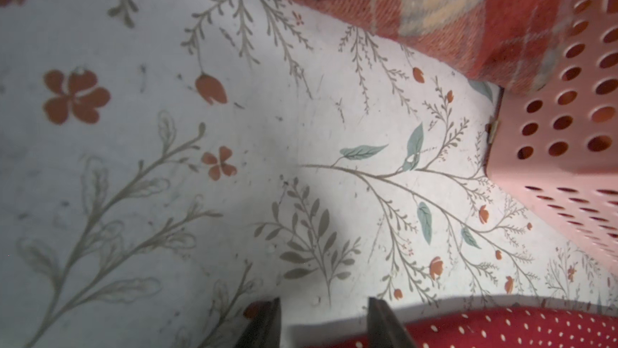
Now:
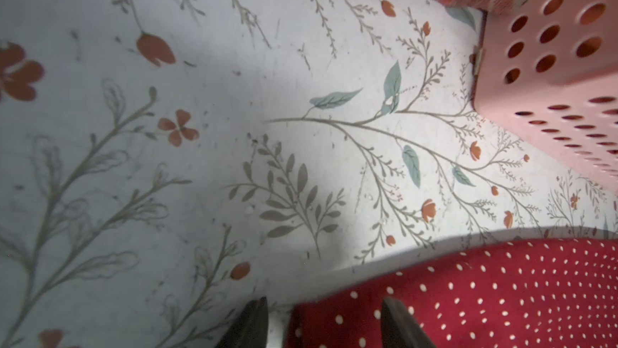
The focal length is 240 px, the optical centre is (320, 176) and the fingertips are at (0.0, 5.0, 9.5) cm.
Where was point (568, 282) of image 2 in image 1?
out of view
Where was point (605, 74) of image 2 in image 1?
[614, 172]
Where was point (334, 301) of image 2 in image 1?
out of view
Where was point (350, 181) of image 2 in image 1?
[367, 231]
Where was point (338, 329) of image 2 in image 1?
out of view
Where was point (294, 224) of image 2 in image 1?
[310, 267]
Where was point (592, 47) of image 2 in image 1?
[603, 144]
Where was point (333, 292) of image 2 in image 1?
[338, 340]
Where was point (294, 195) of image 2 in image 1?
[314, 239]
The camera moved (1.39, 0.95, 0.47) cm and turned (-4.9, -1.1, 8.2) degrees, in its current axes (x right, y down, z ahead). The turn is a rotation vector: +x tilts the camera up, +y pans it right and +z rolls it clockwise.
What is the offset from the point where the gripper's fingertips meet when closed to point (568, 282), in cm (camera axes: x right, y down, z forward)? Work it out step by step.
Same point in image 1: out of view, so can't triangulate
Estimated depth ≈ 17.9 cm
Right of the camera ≈ 18.6 cm
Down from the camera ≈ 7.4 cm
Offset = (right, down, depth) − fingertips = (18.6, 7.4, 17.9) − (0.0, 5.0, 9.5) = (18.6, 2.4, 8.4) cm
Would the fingertips close on that exact spot? no
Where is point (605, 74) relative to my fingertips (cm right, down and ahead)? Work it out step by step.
Same point in image 1: (614, 172)
Lens distortion: small, but non-square pixels can throw off triangulation
Estimated depth ≈ 9.7 cm
Right of the camera ≈ 11.5 cm
Down from the camera ≈ -3.9 cm
Offset = (right, down, depth) − fingertips = (11.5, -3.9, 9.7) − (0.0, 5.0, 9.5) = (11.5, -8.9, 0.2) cm
Would the fingertips close on that exact spot? no
